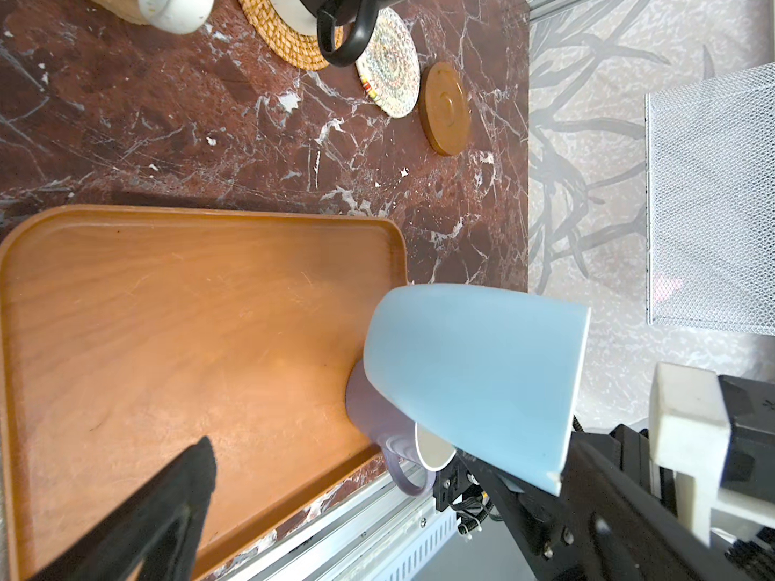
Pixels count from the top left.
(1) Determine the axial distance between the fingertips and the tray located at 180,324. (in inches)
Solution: 5
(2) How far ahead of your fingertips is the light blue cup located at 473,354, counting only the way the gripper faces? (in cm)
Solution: 7
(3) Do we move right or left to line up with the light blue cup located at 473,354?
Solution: right
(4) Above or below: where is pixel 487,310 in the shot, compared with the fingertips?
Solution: above
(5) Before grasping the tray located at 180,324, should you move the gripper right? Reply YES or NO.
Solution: NO
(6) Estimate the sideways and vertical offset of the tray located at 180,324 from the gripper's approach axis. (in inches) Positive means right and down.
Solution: [-5, 2]
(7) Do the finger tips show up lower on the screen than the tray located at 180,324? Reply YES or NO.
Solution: YES
